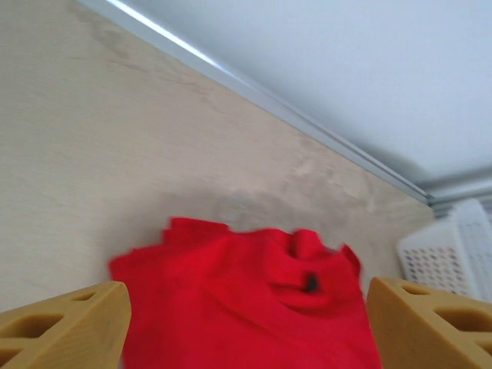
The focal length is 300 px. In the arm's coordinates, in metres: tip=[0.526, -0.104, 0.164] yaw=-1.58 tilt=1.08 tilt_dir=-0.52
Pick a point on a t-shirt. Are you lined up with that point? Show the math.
T-shirt: pixel (246, 300)
Where the gripper would land, going straight down: (93, 301)
Gap right in the picture ≈ 0.089 m
Gap up in the picture ≈ 0.003 m
Picture right, in the arm's axes = (cos(yaw), sin(yaw)) = (cos(-1.58), sin(-1.58)) = (-0.009, -1.000)
Picture up, in the arm's axes = (-sin(yaw), cos(yaw)) = (1.000, -0.009)
Move = gap right × picture right + gap up × picture up = 0.089 × (-0.009, -1.000) + 0.003 × (1.000, -0.009) = (0.002, -0.089) m
Goal = tip + move = (0.526, -0.104) + (0.002, -0.089) = (0.528, -0.193) m
Length of the move = √(0.002² + (-0.089)²) = 0.089 m
Lined up (within 0.02 m)? 0.089 ≥ 0.02, so no
